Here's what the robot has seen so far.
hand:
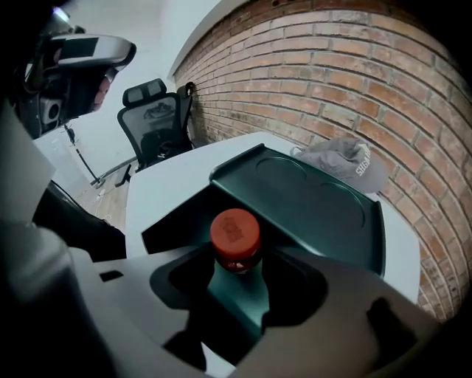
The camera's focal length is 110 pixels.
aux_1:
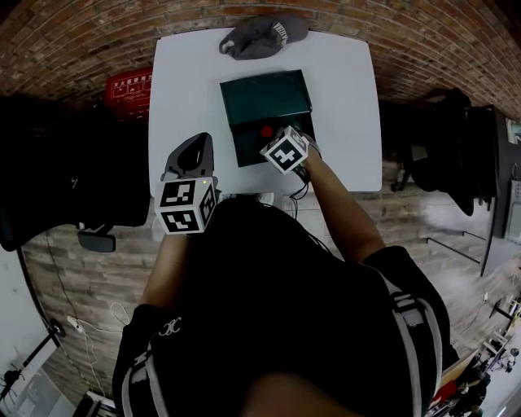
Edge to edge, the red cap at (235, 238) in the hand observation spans 39 millimetres.
